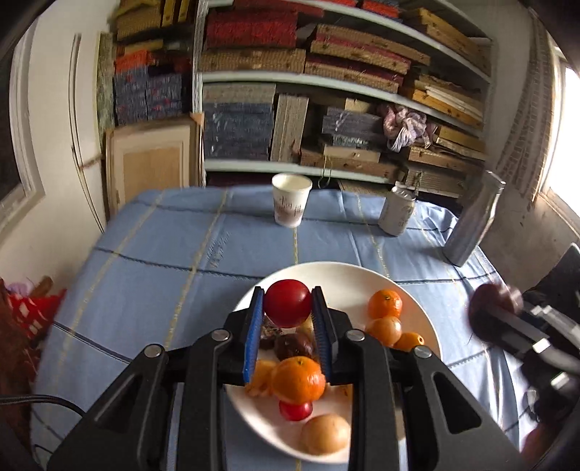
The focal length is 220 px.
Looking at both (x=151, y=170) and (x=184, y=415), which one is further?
(x=151, y=170)

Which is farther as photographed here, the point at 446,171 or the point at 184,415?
the point at 446,171

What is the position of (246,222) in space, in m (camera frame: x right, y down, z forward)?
(-0.078, -0.032, 0.427)

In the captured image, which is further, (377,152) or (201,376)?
(377,152)

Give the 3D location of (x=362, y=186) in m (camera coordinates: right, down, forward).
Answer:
(0.468, -0.327, 1.295)

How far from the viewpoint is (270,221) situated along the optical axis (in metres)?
0.438

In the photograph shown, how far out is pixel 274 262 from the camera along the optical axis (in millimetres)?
351

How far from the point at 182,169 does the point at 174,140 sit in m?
0.169

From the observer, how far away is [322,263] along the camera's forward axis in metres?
0.306

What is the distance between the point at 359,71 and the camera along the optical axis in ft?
2.948

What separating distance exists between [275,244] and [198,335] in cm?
20.3

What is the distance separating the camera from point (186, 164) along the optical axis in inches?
41.53

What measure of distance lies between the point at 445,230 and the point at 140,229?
708mm

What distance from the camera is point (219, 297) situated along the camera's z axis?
28.8cm

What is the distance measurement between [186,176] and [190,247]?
0.894 metres

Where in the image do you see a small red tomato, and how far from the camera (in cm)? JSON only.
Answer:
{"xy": [288, 302], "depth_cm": 11.2}

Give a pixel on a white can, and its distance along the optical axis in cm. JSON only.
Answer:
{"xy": [397, 209], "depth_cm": 40.3}

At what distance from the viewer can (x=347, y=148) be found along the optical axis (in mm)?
1157

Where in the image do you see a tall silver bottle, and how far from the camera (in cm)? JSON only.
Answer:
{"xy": [473, 221], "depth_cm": 32.8}

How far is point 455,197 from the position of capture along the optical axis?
125.5cm

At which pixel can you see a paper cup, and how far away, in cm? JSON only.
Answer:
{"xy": [290, 199], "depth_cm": 38.6}
